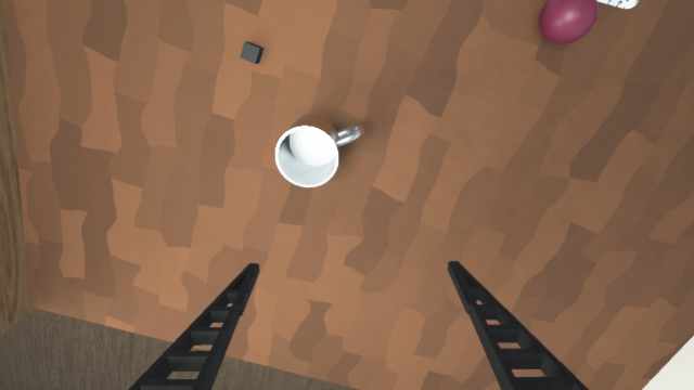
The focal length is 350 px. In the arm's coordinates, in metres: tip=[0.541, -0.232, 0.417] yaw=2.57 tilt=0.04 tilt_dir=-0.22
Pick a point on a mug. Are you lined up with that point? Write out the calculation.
Mug: at (312, 150)
Going straight down, the gripper lands at: (359, 129)
Offset right in the image ≈ -0.066 m
Offset up in the image ≈ -0.028 m
Image right, in the arm's axes = (cos(yaw), sin(yaw)) = (cos(2.57), sin(2.57)) = (-0.841, 0.541)
Image up, in the arm's axes = (-sin(yaw), cos(yaw)) = (-0.541, -0.841)
Move = offset right × image right + offset up × image up = -0.066 × (-0.841, 0.541) + (-0.028) × (-0.541, -0.841) = (0.071, -0.012) m
New position = tip + move = (0.541, -0.232) + (0.071, -0.012) = (0.612, -0.244) m
Distance to move = √(0.071² + (-0.012)²) = 0.072 m
Lined up (within 0.02 m)? 0.072 ≥ 0.02, so no
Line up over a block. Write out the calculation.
Block: at (252, 52)
Going straight down, the gripper lands at: (359, 129)
Offset right in the image ≈ -0.131 m
Offset up in the image ≈ 0.100 m
Image right, in the arm's axes = (cos(yaw), sin(yaw)) = (cos(2.57), sin(2.57)) = (-0.841, 0.541)
Image up, in the arm's axes = (-sin(yaw), cos(yaw)) = (-0.541, -0.841)
Move = offset right × image right + offset up × image up = -0.131 × (-0.841, 0.541) + 0.100 × (-0.541, -0.841) = (0.056, -0.155) m
New position = tip + move = (0.541, -0.232) + (0.056, -0.155) = (0.597, -0.387) m
Distance to move = √(0.056² + (-0.155)²) = 0.165 m
Lined up before moving (within 0.02 m)? 0.165 ≥ 0.02, so no
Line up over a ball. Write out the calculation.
Ball: at (567, 20)
Going straight down, the gripper lands at: (359, 129)
Offset right in the image ≈ 0.220 m
Offset up in the image ≈ 0.127 m
Image right, in the arm's axes = (cos(yaw), sin(yaw)) = (cos(2.57), sin(2.57)) = (-0.841, 0.541)
Image up, in the arm's axes = (-sin(yaw), cos(yaw)) = (-0.541, -0.841)
Move = offset right × image right + offset up × image up = 0.220 × (-0.841, 0.541) + 0.127 × (-0.541, -0.841) = (-0.254, 0.012) m
New position = tip + move = (0.541, -0.232) + (-0.254, 0.012) = (0.287, -0.220) m
Distance to move = √((-0.254)² + 0.012²) = 0.254 m
Lined up before moving (within 0.02 m)? 0.254 ≥ 0.02, so no
